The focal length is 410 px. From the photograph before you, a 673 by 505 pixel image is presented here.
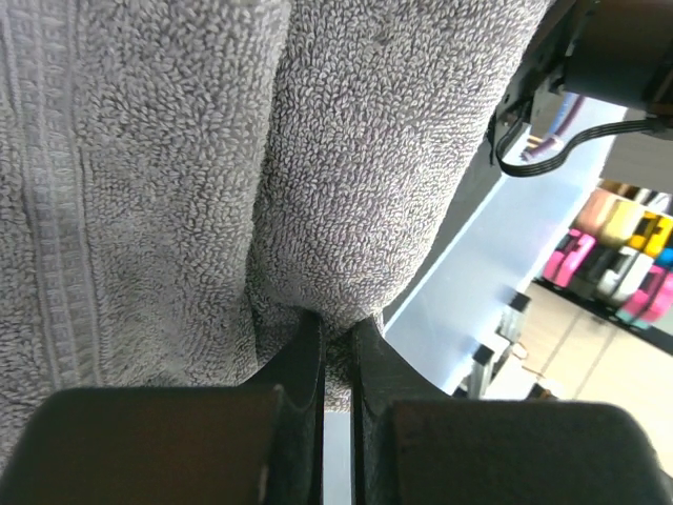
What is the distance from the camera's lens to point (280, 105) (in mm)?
91

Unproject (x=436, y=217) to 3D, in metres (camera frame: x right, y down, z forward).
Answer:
(0.026, -0.011, 0.116)

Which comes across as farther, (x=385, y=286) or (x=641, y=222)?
(x=641, y=222)

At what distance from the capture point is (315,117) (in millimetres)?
92

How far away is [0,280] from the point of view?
84 millimetres

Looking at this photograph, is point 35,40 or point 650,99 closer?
point 35,40

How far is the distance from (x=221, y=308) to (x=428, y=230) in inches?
2.42

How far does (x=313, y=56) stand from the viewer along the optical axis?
8.7cm

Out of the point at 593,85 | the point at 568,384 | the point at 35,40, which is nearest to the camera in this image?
the point at 35,40

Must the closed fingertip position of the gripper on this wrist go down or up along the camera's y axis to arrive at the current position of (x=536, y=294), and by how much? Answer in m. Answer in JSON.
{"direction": "down", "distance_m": 0.345}

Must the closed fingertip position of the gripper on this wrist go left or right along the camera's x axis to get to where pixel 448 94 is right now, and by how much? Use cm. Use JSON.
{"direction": "right", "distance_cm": 2.5}

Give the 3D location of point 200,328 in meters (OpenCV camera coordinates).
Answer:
(-0.040, 0.020, 0.114)

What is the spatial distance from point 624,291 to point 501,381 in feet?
11.093

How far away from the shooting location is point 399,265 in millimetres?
116

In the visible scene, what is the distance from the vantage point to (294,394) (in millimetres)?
71

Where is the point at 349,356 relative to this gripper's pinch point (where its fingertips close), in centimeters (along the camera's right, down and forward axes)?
(0.3, 0.3, -5.4)

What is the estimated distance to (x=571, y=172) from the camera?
55.0 cm

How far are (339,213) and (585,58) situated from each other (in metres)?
0.245

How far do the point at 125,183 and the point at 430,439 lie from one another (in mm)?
83

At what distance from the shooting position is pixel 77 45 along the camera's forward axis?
7.5 centimetres

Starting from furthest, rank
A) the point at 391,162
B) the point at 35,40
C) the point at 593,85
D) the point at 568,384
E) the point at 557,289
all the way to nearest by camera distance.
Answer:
the point at 557,289 → the point at 568,384 → the point at 593,85 → the point at 391,162 → the point at 35,40

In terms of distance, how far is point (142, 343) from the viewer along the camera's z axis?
0.111 meters

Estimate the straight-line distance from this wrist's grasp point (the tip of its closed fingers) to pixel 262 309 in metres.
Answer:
0.036

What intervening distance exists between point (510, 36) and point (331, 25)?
0.135 ft

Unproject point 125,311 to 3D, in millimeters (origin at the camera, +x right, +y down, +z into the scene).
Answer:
(-56, 14, 104)

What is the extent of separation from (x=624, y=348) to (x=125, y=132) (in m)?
4.159

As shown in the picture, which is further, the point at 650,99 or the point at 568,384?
the point at 568,384
